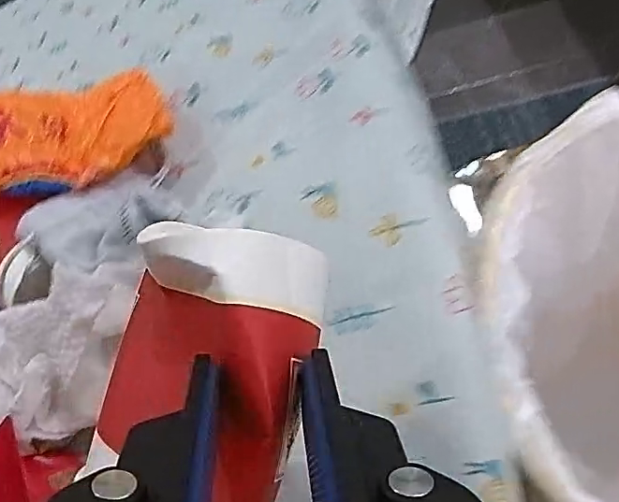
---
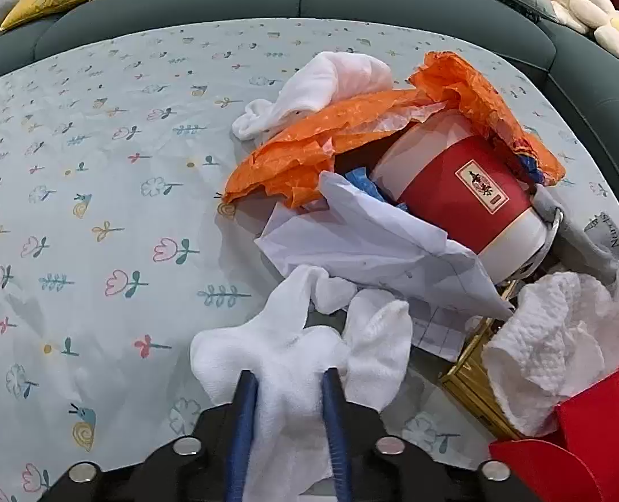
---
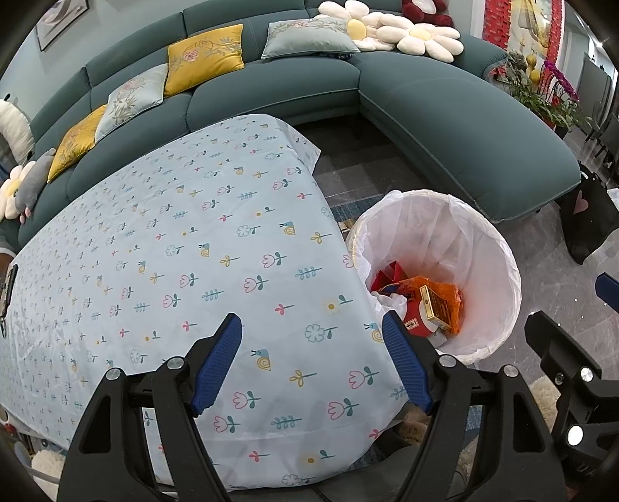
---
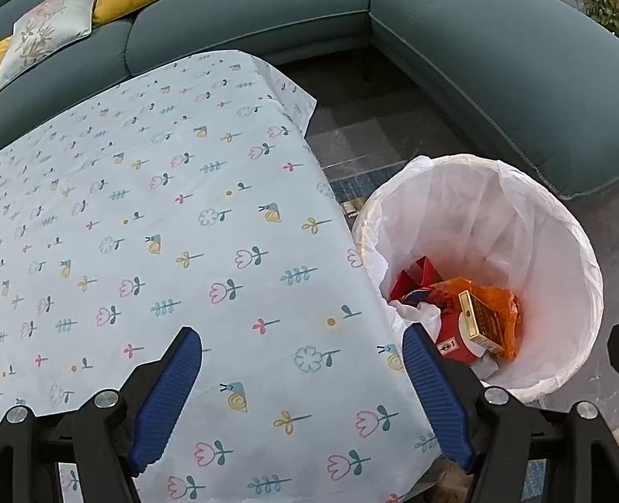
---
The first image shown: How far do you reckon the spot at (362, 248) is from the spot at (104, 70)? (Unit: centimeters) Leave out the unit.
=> 22.9
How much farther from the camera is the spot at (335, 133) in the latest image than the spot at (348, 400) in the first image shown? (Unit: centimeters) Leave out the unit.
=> 73.6
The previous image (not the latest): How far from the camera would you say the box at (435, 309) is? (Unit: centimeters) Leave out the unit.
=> 31.6
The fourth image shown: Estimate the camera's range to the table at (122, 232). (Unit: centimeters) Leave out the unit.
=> 26.2
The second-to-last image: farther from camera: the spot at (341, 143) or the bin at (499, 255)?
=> spot at (341, 143)
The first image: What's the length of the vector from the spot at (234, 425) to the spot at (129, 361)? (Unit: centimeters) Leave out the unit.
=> 3.2
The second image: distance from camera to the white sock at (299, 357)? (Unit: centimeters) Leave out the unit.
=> 12.1
